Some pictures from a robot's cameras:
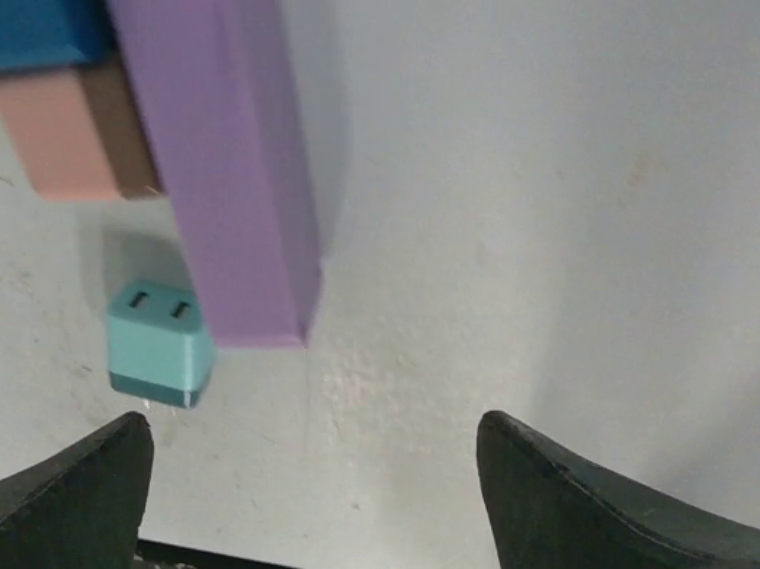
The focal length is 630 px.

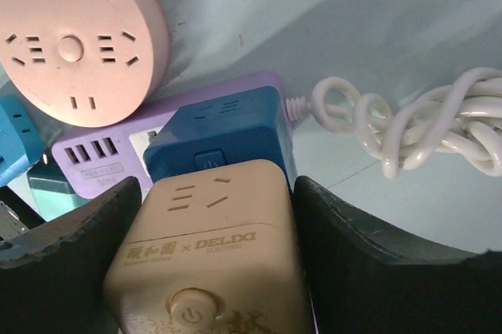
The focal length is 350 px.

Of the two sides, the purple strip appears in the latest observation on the left.
